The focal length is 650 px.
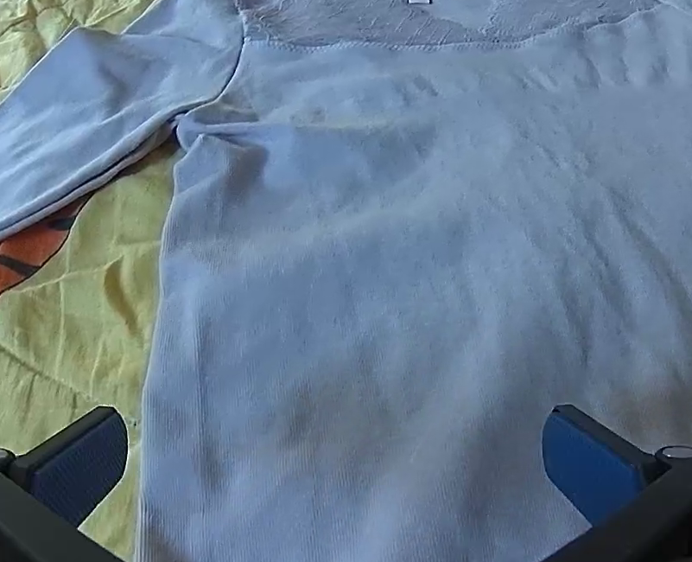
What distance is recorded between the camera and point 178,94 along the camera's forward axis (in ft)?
0.985

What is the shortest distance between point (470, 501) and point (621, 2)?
0.306 m

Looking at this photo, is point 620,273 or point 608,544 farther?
point 620,273

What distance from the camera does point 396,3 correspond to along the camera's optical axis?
343 mm

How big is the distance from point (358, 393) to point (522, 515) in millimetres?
60

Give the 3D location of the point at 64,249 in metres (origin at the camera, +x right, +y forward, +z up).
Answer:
(-0.115, 0.247, 0.012)

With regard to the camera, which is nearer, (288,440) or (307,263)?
(288,440)

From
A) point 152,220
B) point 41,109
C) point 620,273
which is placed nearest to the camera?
point 620,273

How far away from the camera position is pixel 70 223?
256mm

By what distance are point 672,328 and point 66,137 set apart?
272 mm

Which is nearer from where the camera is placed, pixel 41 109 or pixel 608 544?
pixel 608 544

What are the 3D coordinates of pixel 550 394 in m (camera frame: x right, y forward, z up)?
(0.060, 0.182, -0.034)

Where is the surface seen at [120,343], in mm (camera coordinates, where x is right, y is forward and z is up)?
(-79, 217, -22)

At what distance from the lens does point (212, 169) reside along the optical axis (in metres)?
0.254

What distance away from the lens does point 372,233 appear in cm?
22.9

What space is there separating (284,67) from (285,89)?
18 mm

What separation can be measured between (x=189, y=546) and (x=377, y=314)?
0.093 metres

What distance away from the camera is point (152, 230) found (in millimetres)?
249

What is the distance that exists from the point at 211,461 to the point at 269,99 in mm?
177

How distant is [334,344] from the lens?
0.668ft

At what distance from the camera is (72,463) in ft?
0.361

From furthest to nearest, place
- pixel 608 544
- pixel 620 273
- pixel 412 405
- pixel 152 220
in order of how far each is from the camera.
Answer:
pixel 152 220 > pixel 620 273 > pixel 412 405 > pixel 608 544

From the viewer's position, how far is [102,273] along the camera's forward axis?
9.25 inches
